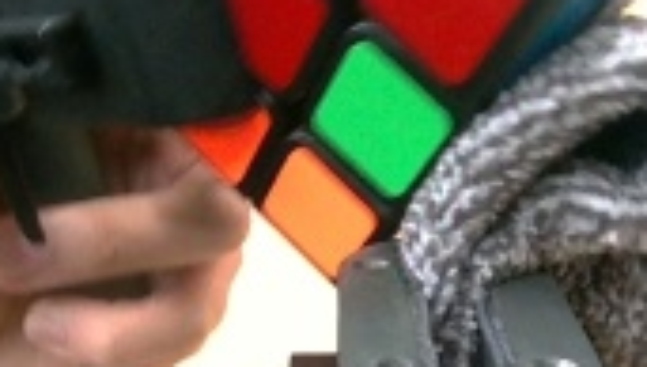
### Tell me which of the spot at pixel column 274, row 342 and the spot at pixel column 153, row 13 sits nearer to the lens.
Going with the spot at pixel column 153, row 13.

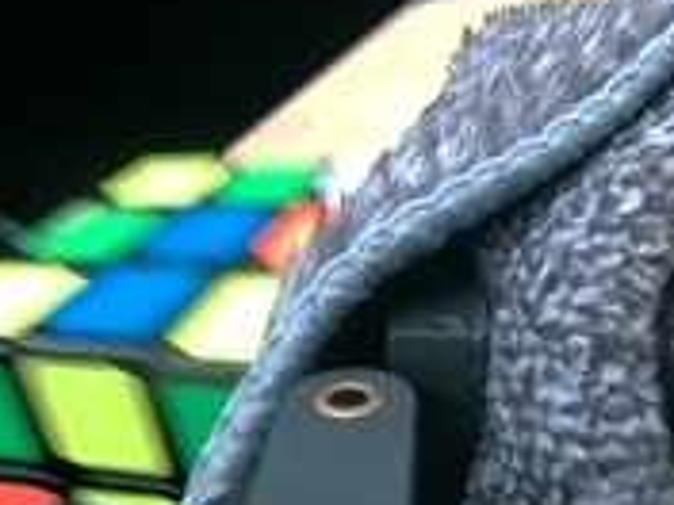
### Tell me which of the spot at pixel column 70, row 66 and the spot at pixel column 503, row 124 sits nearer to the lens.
Going with the spot at pixel column 503, row 124.

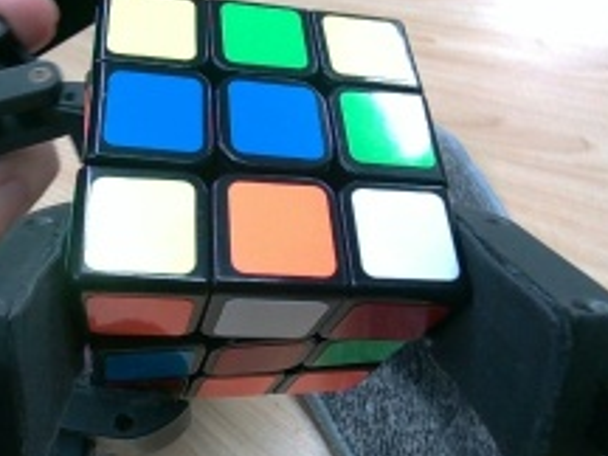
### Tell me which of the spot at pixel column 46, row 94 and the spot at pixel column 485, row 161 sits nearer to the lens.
Going with the spot at pixel column 46, row 94.

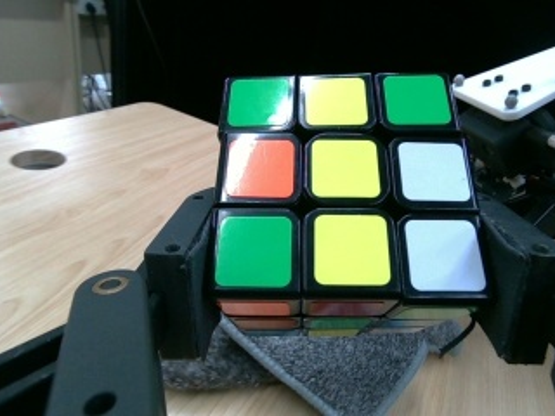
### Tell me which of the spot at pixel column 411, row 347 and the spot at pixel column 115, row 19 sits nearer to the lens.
Going with the spot at pixel column 411, row 347.

